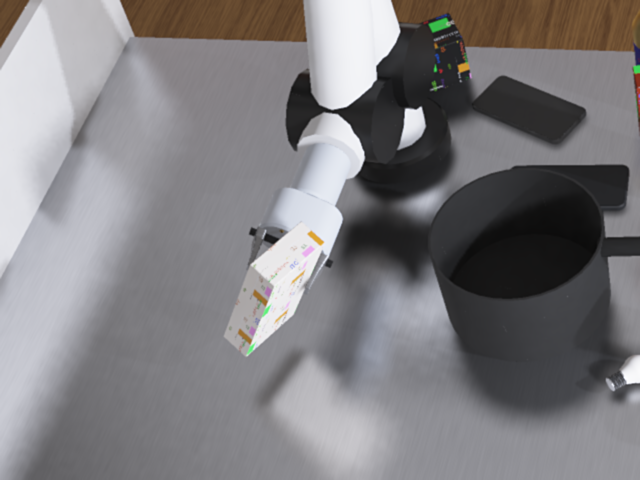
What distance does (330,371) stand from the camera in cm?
180.0

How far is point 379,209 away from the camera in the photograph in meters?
1.957

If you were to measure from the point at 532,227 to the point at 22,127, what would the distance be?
2.300 feet

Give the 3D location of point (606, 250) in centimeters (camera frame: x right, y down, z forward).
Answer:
(31.6, 1.2, 168.3)

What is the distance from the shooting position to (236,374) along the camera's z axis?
1.830 m

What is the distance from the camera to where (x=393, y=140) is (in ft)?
6.195

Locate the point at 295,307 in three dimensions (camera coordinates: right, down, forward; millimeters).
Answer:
(-29, 80, 1803)

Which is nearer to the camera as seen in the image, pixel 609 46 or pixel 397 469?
pixel 397 469

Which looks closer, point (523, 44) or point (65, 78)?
point (65, 78)

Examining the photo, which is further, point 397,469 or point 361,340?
point 361,340

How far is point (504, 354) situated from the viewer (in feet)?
5.719

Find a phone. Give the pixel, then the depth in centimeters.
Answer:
[529,109], 200.3 centimeters

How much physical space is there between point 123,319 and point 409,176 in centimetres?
40.9

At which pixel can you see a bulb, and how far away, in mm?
[626, 373], 1674 mm

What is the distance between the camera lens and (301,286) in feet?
5.732

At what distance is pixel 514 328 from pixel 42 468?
0.580m

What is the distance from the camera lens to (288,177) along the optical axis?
2034 millimetres

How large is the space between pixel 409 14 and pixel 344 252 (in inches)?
72.46

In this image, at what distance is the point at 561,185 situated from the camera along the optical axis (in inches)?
70.02
